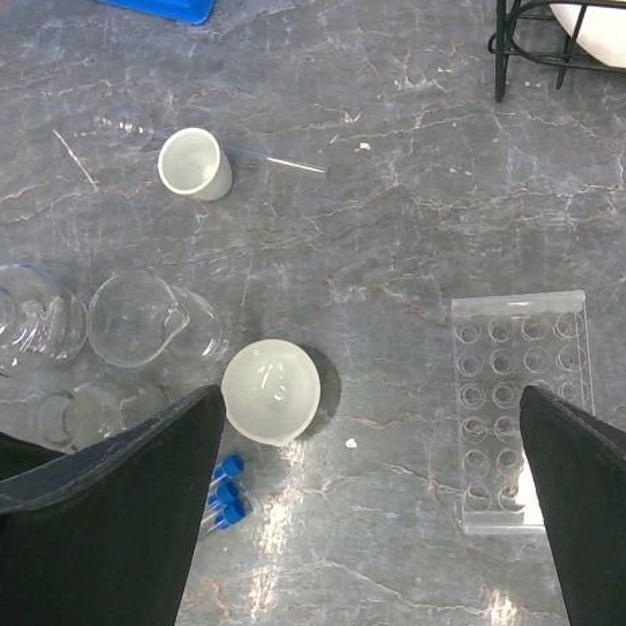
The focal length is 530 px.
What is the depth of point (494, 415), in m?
0.327
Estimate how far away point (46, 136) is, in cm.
41.7
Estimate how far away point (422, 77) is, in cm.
36.7
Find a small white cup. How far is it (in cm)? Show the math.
Pixel: (195, 168)
Endpoints: (158, 164), (229, 164)
Size in the image = 229 - 158 = 71 px
True size: about 4.8 cm
Depth = focal length * true size / size in the image = 530 * 4.8 / 71 = 35.8 cm
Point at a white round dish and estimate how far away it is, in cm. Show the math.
Pixel: (269, 384)
Endpoints: (247, 437), (293, 345)
Size in the image = sqrt((293 - 247)^2 + (437 - 345)^2) = 103 px
True size: about 6.4 cm
Depth = focal length * true size / size in the image = 530 * 6.4 / 103 = 32.9 cm
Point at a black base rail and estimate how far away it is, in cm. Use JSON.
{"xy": [506, 47], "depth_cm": 31.2}
